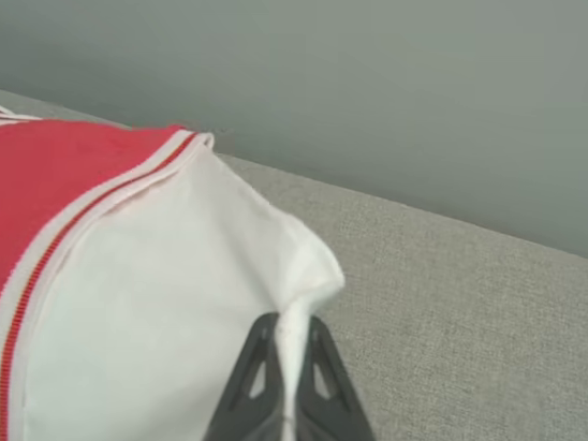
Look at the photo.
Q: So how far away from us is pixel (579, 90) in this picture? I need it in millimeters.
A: About 435 millimetres.
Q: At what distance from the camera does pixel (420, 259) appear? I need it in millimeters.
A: About 339 millimetres.
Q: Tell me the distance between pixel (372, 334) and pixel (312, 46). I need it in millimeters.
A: About 287 millimetres.
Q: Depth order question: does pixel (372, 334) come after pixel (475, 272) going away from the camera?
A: No.
